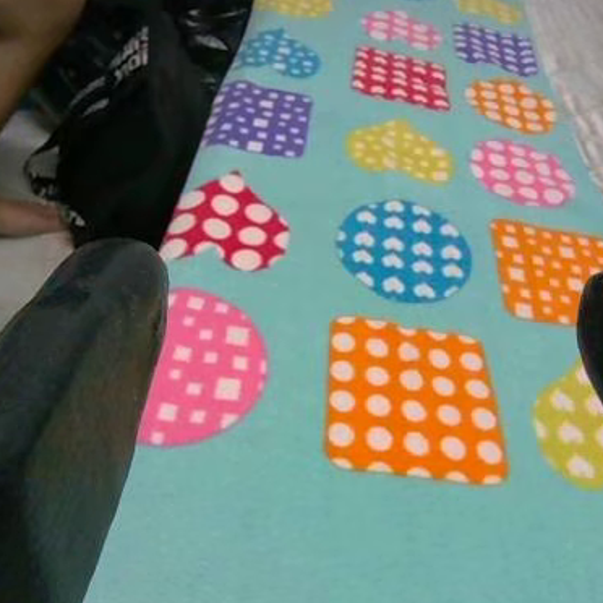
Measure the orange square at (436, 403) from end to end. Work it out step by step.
True size ≈ 13.6 cm
Edge pixels: (328, 391), (497, 410)
Size in pixels = √((497 − 328)² + (410 − 391)²) = 170 px
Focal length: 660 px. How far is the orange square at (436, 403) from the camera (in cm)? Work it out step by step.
Distance from the camera = focal length × true size / size in pixels = 660 × 13.6 / 170 = 52.8 cm
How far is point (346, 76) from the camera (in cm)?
87.1
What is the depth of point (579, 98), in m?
0.993
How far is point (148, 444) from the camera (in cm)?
43.9
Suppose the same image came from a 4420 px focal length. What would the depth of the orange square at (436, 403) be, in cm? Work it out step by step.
Distance from the camera = focal length × true size / size in pixels = 4420 × 13.6 / 170 = 353.6 cm
